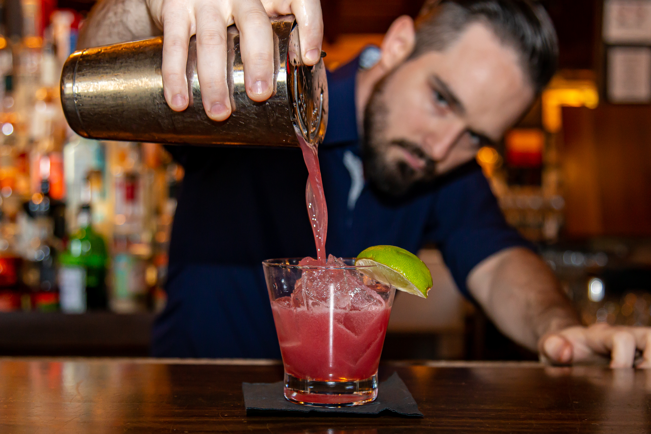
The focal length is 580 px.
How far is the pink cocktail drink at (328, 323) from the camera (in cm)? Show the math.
Edges: (347, 258), (347, 405)
Actual size ≈ 20.2 cm
Apparent size = 405 - 258 = 147 px
Distance from the camera = focal length * actual size / apparent size = 580 * 20.2 / 147 = 79.7 cm
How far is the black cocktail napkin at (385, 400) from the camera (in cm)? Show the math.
Edges: (243, 392), (412, 395)
Actual size ≈ 22.9 cm
Apparent size = sqrt((412 - 243)^2 + (395 - 392)^2) = 169 px
Distance from the camera = focal length * actual size / apparent size = 580 * 22.9 / 169 = 78.6 cm
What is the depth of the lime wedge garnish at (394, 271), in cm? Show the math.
Edges: (359, 253), (432, 285)
Actual size ≈ 10.7 cm
Apparent size = sqrt((432 - 359)^2 + (285 - 253)^2) = 80 px
Distance from the camera = focal length * actual size / apparent size = 580 * 10.7 / 80 = 77.6 cm
